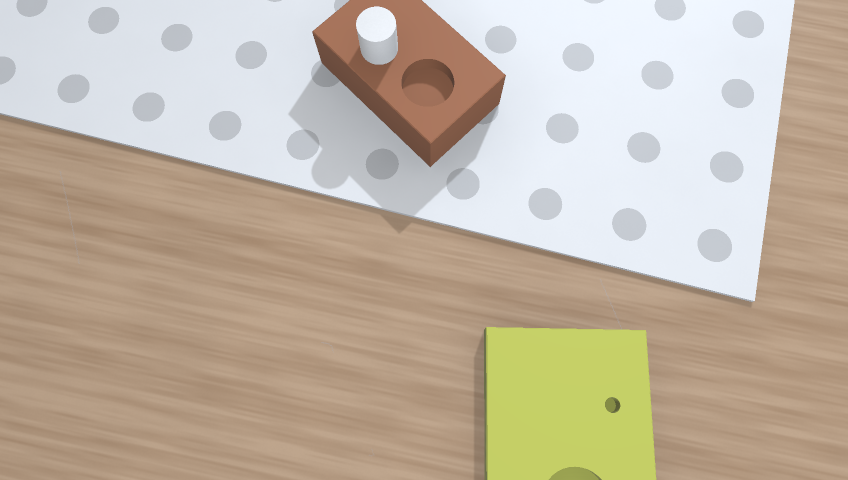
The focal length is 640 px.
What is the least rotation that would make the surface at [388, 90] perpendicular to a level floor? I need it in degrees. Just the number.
90
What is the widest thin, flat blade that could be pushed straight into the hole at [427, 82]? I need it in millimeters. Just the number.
25
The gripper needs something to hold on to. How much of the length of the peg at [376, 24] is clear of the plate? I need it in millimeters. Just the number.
20
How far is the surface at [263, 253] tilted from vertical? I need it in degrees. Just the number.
90
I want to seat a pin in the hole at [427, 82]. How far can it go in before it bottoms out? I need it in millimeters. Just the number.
8
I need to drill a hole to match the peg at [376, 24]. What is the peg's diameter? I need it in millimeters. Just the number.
18
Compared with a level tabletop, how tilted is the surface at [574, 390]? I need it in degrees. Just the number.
0
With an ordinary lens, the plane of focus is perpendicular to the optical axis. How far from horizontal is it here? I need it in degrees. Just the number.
15
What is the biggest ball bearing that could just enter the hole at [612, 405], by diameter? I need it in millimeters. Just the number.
7
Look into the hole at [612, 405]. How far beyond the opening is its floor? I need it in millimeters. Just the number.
7
